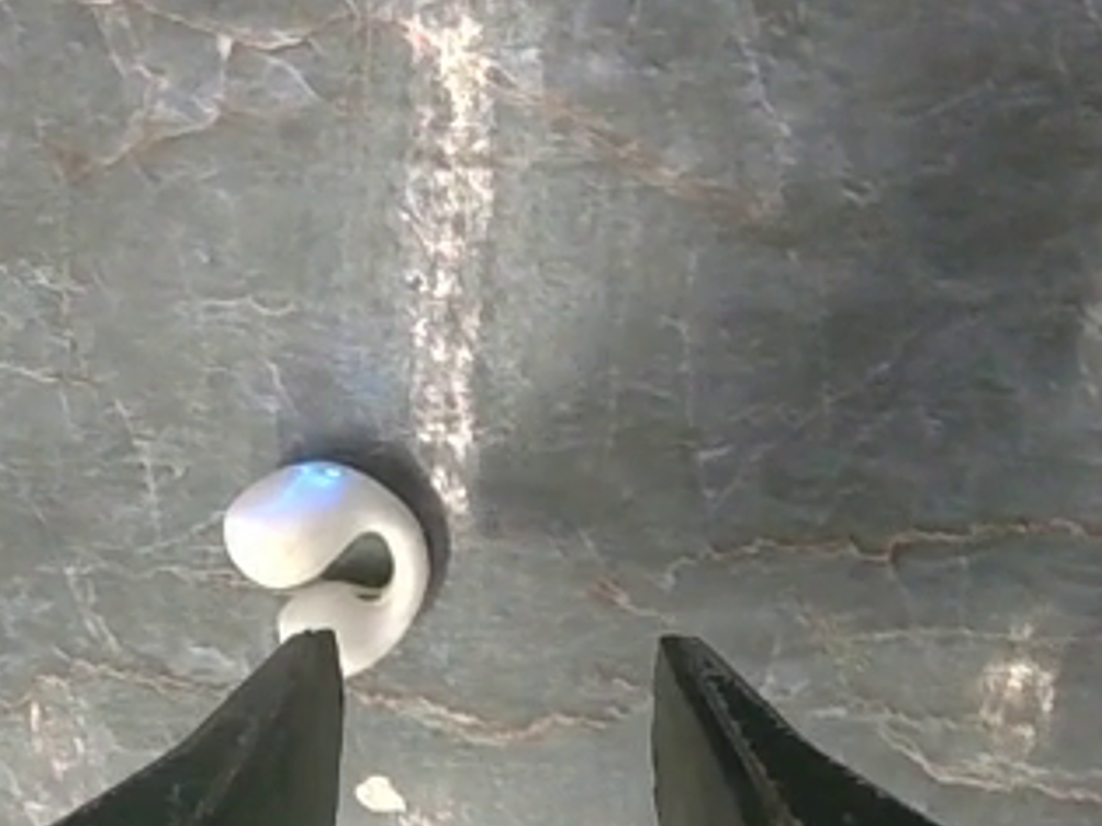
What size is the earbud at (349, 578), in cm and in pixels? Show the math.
Actual size: about 2.7 cm
Edges: (254, 483), (405, 634)
Size in pixels = sqrt((405 - 254)^2 + (634 - 483)^2) = 214 px
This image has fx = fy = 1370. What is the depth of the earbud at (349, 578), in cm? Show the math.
Distance from the camera = focal length * actual size / size in pixels = 1370 * 2.7 / 214 = 17.3 cm
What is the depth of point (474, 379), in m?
0.163
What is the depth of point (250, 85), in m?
0.157
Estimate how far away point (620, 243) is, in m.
0.151
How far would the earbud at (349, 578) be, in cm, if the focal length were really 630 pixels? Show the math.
Distance from the camera = focal length * actual size / size in pixels = 630 * 2.7 / 214 = 7.9 cm
